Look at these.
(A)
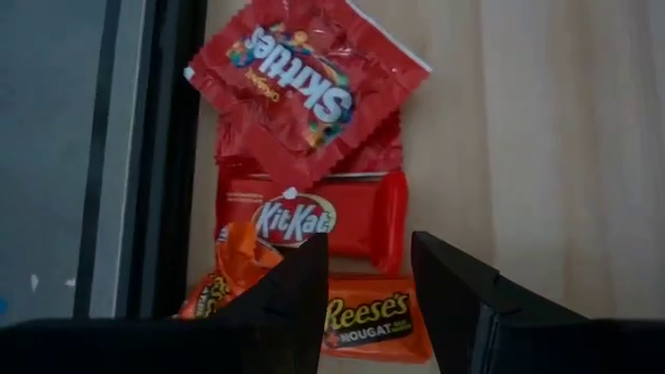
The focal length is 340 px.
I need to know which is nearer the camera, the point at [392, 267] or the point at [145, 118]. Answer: point at [392, 267]
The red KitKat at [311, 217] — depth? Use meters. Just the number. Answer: 0.133
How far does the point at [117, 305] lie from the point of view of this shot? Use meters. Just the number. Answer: 0.141
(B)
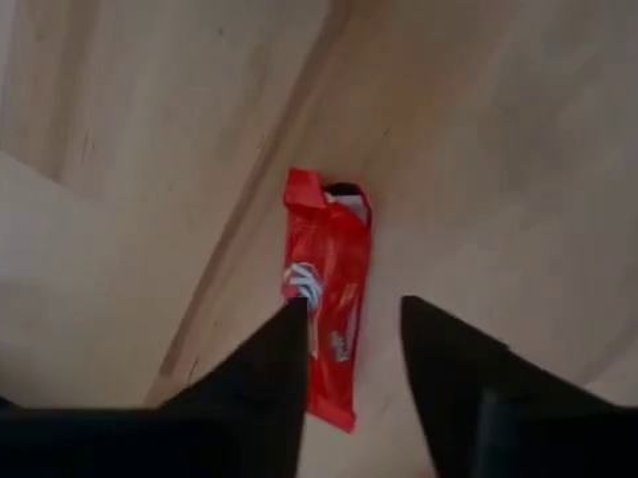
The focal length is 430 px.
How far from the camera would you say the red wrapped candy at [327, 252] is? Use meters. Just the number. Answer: 0.125
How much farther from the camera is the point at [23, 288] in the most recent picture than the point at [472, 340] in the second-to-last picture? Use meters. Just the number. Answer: 0.108
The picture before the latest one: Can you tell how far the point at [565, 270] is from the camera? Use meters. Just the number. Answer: 0.119
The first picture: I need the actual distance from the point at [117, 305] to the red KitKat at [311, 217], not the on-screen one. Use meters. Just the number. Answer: 0.091
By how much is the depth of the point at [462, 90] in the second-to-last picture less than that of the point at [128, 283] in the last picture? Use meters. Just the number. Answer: 0.029
